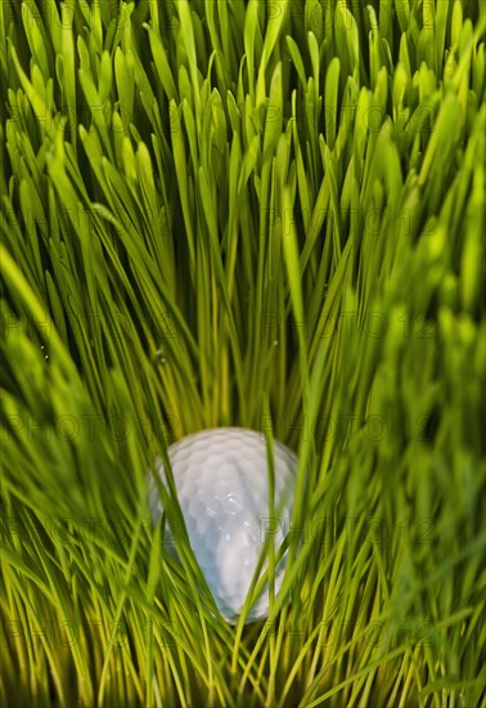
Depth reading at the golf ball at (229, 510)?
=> 27.2 cm
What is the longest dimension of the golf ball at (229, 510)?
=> 4.3 cm
